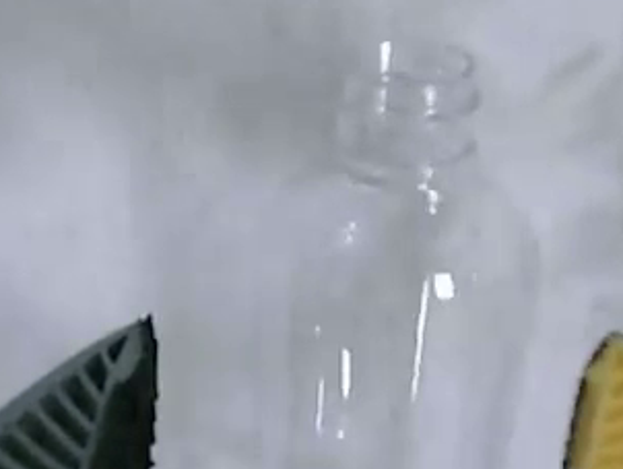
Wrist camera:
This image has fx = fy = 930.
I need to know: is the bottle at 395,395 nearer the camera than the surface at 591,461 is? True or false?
false
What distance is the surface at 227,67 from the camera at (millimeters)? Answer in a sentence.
From where the picture was taken, the surface at 227,67 is about 142 millimeters away.
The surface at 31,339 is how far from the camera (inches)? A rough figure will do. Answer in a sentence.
The camera sees the surface at 31,339 at a depth of 6 inches.
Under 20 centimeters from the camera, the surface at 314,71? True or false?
true
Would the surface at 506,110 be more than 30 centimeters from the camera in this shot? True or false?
false
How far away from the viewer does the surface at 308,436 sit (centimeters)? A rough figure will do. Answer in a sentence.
From the lens, the surface at 308,436 is about 18 centimeters away.
